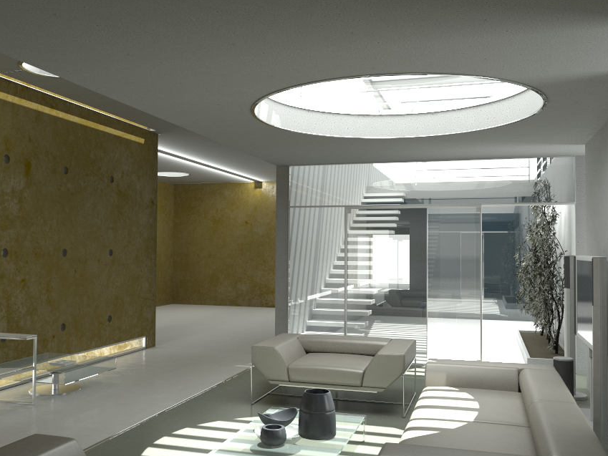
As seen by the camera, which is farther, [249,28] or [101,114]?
[101,114]

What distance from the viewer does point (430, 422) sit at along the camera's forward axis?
158 inches

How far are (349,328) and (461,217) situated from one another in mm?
2099

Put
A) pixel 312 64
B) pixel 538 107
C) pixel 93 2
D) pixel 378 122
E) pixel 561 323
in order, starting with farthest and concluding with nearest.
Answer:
pixel 561 323
pixel 378 122
pixel 538 107
pixel 312 64
pixel 93 2

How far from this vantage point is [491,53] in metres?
3.88

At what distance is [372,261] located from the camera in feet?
28.1

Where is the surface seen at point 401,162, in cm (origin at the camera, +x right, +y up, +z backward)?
(130, 88, -856)

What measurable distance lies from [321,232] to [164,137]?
3.20m

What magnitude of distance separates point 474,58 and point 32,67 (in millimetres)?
4548

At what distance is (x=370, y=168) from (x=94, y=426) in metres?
4.97

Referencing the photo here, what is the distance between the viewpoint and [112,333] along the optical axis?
859 cm

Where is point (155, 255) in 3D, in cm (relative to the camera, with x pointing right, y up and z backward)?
(-229, -42, -976)

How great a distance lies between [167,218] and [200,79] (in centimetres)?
1291

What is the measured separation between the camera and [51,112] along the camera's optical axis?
24.3 feet

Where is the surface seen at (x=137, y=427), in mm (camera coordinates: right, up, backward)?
(-1403, -1679, -5288)

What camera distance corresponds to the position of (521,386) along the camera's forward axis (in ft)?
15.4

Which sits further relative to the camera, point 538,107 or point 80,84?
point 538,107

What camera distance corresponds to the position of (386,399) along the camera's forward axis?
6418 millimetres

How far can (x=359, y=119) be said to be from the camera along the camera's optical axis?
6.72m

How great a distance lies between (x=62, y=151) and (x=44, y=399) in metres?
2.97

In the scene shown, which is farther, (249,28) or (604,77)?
(604,77)

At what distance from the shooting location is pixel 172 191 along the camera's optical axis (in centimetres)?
1732

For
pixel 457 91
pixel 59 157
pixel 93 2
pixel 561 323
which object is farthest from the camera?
pixel 561 323
